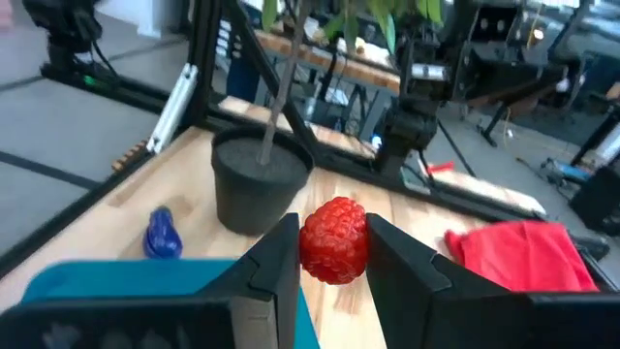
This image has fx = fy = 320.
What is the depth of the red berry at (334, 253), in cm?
10.0
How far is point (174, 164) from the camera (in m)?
0.455
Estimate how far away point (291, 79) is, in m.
0.317
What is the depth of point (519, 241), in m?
0.481
